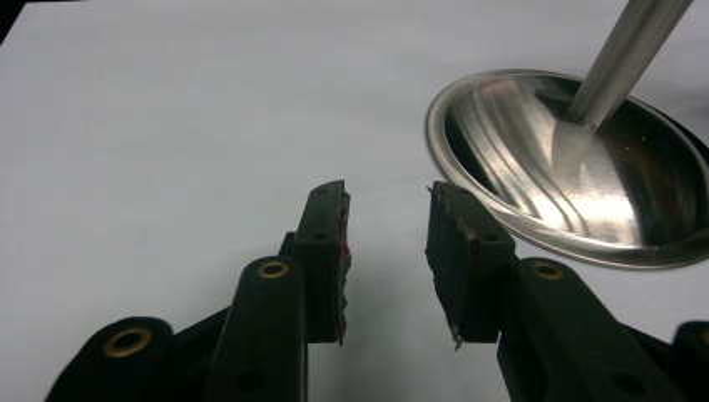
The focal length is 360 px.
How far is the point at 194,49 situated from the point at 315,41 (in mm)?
81

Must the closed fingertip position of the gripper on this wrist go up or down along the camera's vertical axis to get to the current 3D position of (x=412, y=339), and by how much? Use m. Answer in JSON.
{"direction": "down", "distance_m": 0.043}

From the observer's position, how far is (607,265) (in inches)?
5.43

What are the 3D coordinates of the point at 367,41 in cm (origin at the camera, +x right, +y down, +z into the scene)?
(0.9, -11.4, 25.8)

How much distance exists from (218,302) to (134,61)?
184 mm

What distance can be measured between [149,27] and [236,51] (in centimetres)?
7.5

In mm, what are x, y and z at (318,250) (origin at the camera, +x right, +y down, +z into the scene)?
(-7, 10, 73)

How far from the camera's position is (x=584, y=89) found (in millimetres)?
172

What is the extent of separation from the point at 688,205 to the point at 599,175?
37mm

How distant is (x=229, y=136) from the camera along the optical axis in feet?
0.596

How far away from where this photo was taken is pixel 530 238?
0.144 m

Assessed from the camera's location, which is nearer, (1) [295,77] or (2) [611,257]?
(2) [611,257]

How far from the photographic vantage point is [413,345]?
116mm

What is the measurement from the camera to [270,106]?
0.200 metres

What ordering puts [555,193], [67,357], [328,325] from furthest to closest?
[555,193] → [67,357] → [328,325]

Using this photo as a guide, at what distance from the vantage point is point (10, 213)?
0.145 metres

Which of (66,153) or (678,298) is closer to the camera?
(678,298)

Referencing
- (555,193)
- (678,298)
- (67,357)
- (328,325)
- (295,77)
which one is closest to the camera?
(328,325)

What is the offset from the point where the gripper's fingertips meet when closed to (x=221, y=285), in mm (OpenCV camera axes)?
(-57, 28, 16)

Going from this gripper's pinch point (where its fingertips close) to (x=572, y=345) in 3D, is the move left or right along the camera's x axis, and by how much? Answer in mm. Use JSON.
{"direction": "right", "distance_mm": 21}

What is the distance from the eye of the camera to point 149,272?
13.0cm

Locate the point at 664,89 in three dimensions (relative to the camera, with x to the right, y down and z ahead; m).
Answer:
(0.198, -0.071, 0.231)

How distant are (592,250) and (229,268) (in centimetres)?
14.0

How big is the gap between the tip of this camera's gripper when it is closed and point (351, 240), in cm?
3.6

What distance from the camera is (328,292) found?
2.94 inches

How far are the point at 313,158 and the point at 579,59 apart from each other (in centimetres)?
21.0
